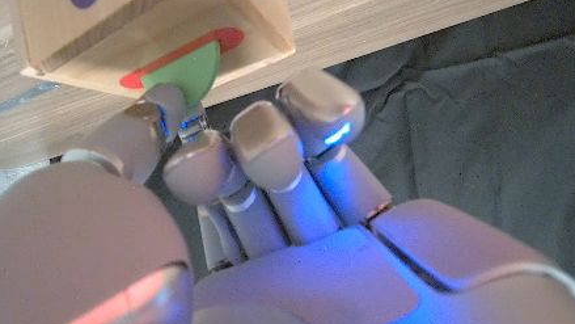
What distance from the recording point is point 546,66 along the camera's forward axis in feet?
1.568

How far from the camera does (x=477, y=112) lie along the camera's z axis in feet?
1.608

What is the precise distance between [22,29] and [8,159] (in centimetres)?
65.7

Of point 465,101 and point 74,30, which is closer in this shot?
point 74,30

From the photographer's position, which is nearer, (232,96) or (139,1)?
(139,1)

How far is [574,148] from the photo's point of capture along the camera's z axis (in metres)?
0.482

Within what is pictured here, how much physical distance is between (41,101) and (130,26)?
1.145ft

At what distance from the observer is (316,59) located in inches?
17.74

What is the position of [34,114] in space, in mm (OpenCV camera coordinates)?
(-351, -61, 358)

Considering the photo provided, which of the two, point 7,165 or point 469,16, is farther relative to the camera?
point 7,165

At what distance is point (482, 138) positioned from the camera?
0.492 metres

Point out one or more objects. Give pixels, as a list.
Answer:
- small box [146, 4]
- green coin [181, 71]

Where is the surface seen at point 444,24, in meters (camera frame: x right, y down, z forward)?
(0.216, -0.177, 0.460)

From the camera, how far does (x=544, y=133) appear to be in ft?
1.588

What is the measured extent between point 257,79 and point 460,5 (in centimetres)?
27.3

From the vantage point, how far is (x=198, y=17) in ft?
0.327

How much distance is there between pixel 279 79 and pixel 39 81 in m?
0.333

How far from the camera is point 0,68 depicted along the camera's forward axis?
24.0cm
